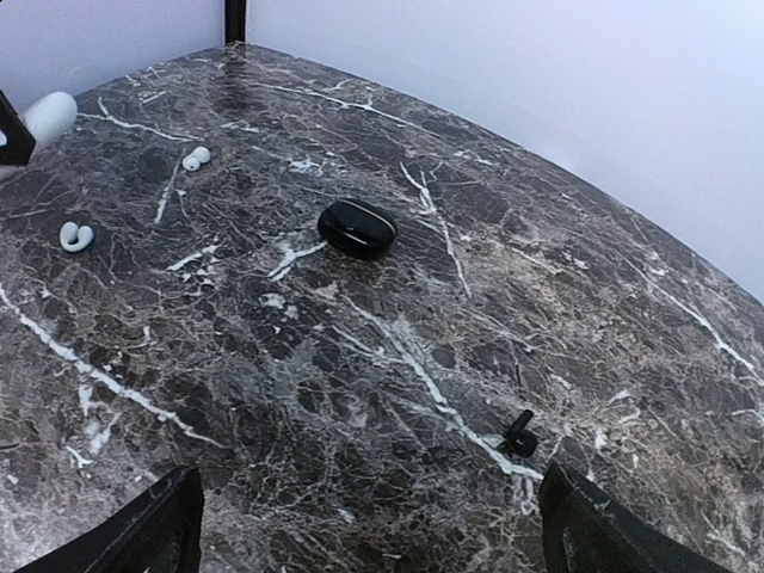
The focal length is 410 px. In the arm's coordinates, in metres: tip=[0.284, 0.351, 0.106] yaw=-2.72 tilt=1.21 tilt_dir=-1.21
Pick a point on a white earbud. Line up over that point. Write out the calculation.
White earbud: pixel (75, 238)
Spot straight below the gripper: (338, 543)
Error right in the image ≈ -0.214 m
Error up in the image ≈ 0.176 m
Image right, in the arm's axes = (cos(yaw), sin(yaw)) = (cos(-2.72), sin(-2.72)) = (-0.912, -0.409)
Image up, in the arm's axes = (-sin(yaw), cos(yaw)) = (0.409, -0.912)
Move = error right * image right + error up * image up = -0.214 * (-0.912, -0.409) + 0.176 * (0.409, -0.912) = (0.267, -0.073) m
Target = tip + move = (0.284, 0.351) + (0.267, -0.073) = (0.551, 0.278) m
Length of the move = sqrt(0.267^2 + (-0.073)^2) = 0.277 m
Lined up to begin with (within 0.02 m)? 0.277 >= 0.02, so no
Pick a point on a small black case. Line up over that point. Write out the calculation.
Small black case: pixel (356, 227)
Spot straight below the gripper: (338, 543)
Error right in the image ≈ 0.000 m
Error up in the image ≈ 0.193 m
Image right, in the arm's axes = (cos(yaw), sin(yaw)) = (cos(-2.72), sin(-2.72)) = (-0.912, -0.409)
Image up, in the arm's axes = (-sin(yaw), cos(yaw)) = (0.409, -0.912)
Move = error right * image right + error up * image up = 0.000 * (-0.912, -0.409) + 0.193 * (0.409, -0.912) = (0.079, -0.176) m
Target = tip + move = (0.284, 0.351) + (0.079, -0.176) = (0.363, 0.175) m
Length of the move = sqrt(0.079^2 + (-0.176)^2) = 0.193 m
Lined up to begin with (within 0.02 m)? 0.193 >= 0.02, so no
